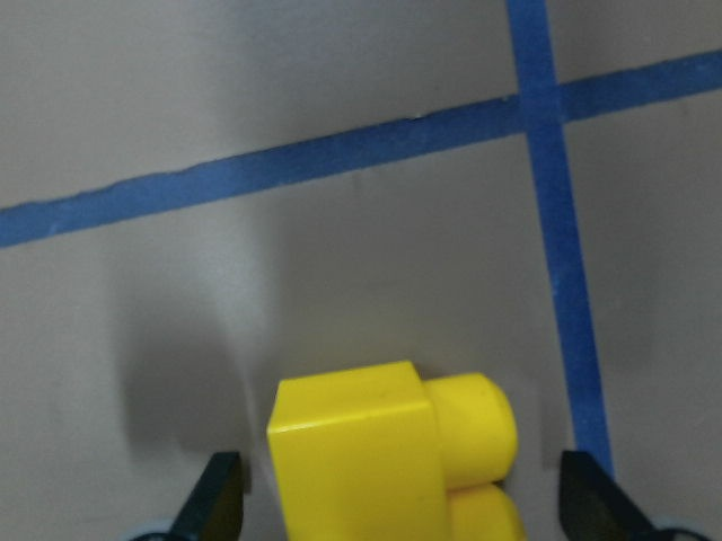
The point at (334, 482) vs the point at (495, 312): is the first one nearer the camera? Reply YES or NO. -> YES
Now find how far the point at (221, 140) is from the point at (360, 267). Answer in cm. A rough figure will do. Write numbers in words. -> five centimetres
How far does the camera sit from the point at (221, 140) in cm? A rough figure will do. Write numbers in words. -> fourteen centimetres
What depth would a depth sensor at the camera report for the point at (7, 257) in cm? A rough figure will do. Write numbers in words. -> fourteen centimetres
What's the distance between the point at (560, 107) and the point at (607, 204) in cm? A rough figure will do. Write numbers in words. -> three centimetres
How far away from the viewer does the point at (360, 267) sit in cm? A rough figure will do. Write numbers in words. -> fourteen centimetres
Estimate depth: the point at (560, 107). Answer in cm. A rough figure will do. Write numbers in words. -> fourteen centimetres
